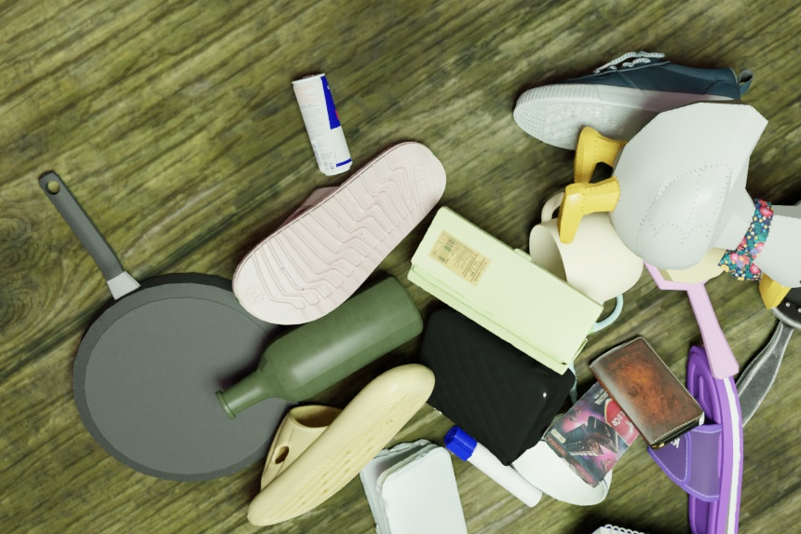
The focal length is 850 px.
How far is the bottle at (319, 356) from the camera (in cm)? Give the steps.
Edges: (222, 408), (413, 301)
Real span across the line of sight ≈ 21.8 cm
Span in the image = √((413 - 222)² + (408 - 301)²) = 219 px
Depth = focal length × real span / span in the image = 850 × 21.8 / 219 = 84.6 cm
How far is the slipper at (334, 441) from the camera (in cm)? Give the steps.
Edges: (259, 526), (424, 365)
Real span across the line of sight ≈ 23.9 cm
Span in the image = √((424 - 259)² + (526 - 365)²) = 231 px
Depth = focal length × real span / span in the image = 850 × 23.9 / 231 = 87.9 cm
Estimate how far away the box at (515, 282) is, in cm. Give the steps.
Edges: (420, 241), (584, 343)
Real span across the line of sight ≈ 19.3 cm
Span in the image = √((584 - 420)² + (343 - 241)²) = 193 px
Depth = focal length × real span / span in the image = 850 × 19.3 / 193 = 85.0 cm
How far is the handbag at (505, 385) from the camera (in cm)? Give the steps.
Edges: (423, 329), (567, 406)
Real span across the line of sight ≈ 17.1 cm
Span in the image = √((567 - 423)² + (406 - 329)²) = 163 px
Depth = focal length × real span / span in the image = 850 × 17.1 / 163 = 89.2 cm
